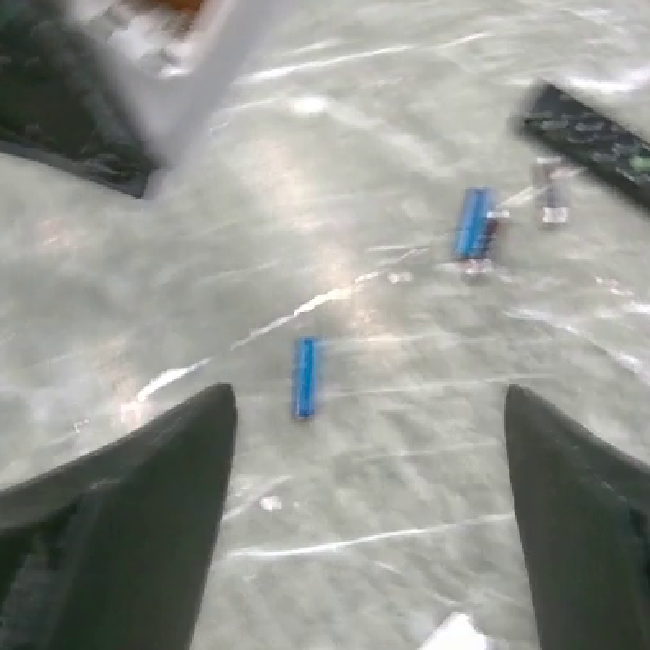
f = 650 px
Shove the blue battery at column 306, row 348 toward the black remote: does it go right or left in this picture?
right
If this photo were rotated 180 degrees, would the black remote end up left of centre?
yes
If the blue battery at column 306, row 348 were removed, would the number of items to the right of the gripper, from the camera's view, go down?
no
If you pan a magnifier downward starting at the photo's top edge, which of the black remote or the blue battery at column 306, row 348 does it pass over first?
the black remote
